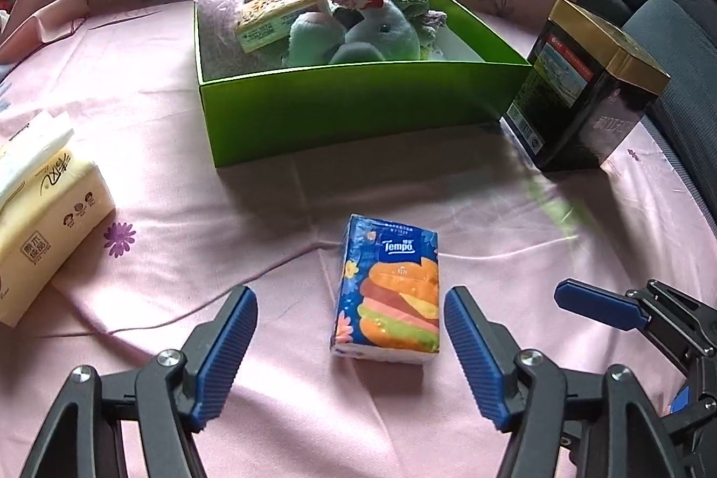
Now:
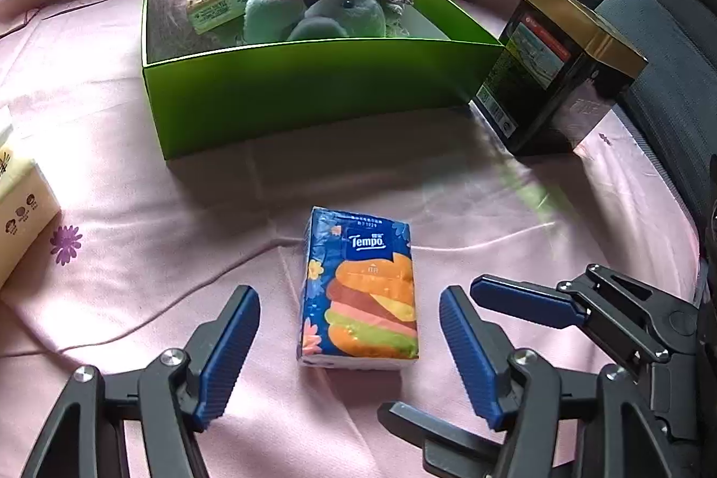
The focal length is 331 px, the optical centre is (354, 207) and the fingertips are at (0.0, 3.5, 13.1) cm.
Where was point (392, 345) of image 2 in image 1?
[416, 338]
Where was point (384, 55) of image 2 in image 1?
[418, 77]
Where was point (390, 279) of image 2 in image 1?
[417, 280]
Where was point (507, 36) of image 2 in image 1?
[535, 56]
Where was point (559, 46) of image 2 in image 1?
[583, 65]
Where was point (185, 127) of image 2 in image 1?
[235, 140]
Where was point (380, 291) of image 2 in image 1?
[408, 291]
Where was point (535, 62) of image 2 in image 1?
[561, 81]
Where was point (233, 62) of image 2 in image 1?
[280, 82]
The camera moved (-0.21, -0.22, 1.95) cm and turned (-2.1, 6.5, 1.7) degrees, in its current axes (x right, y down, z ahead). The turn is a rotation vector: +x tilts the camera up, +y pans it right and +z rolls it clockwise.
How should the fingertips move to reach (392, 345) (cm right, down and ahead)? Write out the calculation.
In image 1: (416, 338)
Lens distortion: small
With the camera's turn undone = (416, 338) rotated by (2.1, -6.5, -1.7) degrees = (381, 321)
Shift in y = 321 - 345 = -24 px
Pixels from centre = 321 - 207 = 114 px
Depth = (focal length * move down - pixels from centre * move ahead) / shift = (331 * (-0.22) - 114 * 1.95) / (-24) = (-72.82 - 222.3) / (-24) = -295.12 / (-24) = 12.3 cm
Right of the camera: about 1.5 cm
Down from the camera: about 5.5 cm
From the fingertips = (right, down, depth) - fingertips = (1.5, 5.5, 12.3) - (0.0, 3.5, 13.1) = (1.5, 2.0, -0.8) cm
Between the fingers? maybe
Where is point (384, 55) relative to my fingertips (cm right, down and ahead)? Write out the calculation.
In image 1: (418, 77)
Lens distortion: small
With the camera's turn undone = (418, 77) rotated by (2.1, -6.5, -1.7) degrees = (376, 64)
Shift in y = 64 - 55 = 9 px, too small to triangulate
Depth by eye: about 19.4 cm
Right of the camera: about 1.9 cm
Down from the camera: about -9.6 cm
From the fingertips = (right, down, depth) - fingertips = (1.9, -9.6, 19.4) - (0.0, 3.5, 13.1) = (1.9, -13.1, 6.3) cm
Between the fingers? no
